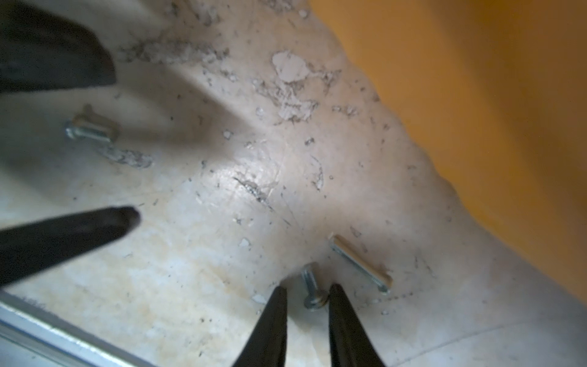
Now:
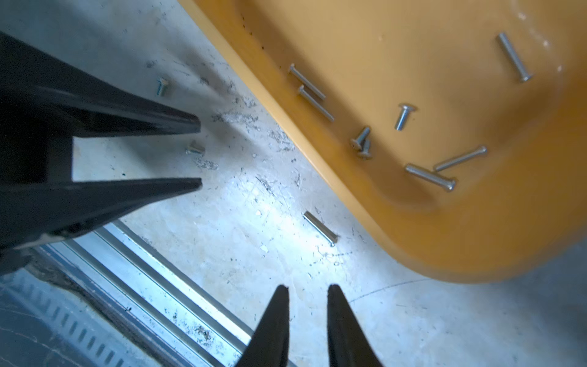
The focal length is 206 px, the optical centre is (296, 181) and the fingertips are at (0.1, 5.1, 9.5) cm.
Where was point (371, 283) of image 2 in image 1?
[439, 334]
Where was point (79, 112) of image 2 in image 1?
out of view
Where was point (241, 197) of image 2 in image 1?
[209, 217]
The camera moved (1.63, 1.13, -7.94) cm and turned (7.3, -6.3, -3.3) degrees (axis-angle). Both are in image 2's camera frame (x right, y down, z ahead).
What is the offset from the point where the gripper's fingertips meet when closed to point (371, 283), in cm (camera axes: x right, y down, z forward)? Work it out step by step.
Match in image 1: (439, 334)
Lens distortion: small
Without the rotation = (439, 334) rotated by (-7.3, 6.3, 3.3) degrees = (485, 408)
Shift in y = 408 - 283 = 125 px
Pixels from centre = 408 - 181 = 227 px
Depth = (focal length * move down - pixels from centre * move ahead) / shift = (206 * 1.13 - 227 * (-7.94)) / 125 = (232.78 - (-1802.38)) / 125 = 2035.16 / 125 = 16.3 cm
Right of the camera ~ 5.9 cm
Down from the camera ~ 7.5 cm
Offset = (right, down, depth) - fingertips = (5.9, 7.5, 16.3) - (0.1, 5.1, 9.5) = (5.8, 2.4, 6.8) cm
Between the fingers? no
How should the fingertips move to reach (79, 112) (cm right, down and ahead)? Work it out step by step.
Match in image 1: out of view, so can't triangulate
Estimated depth ~ 11.3 cm
Right of the camera ~ -12.0 cm
Down from the camera ~ -3.6 cm
Offset = (right, down, depth) - fingertips = (-12.0, -3.6, 11.3) - (0.1, 5.1, 9.5) = (-12.1, -8.7, 1.8) cm
Between the fingers? no
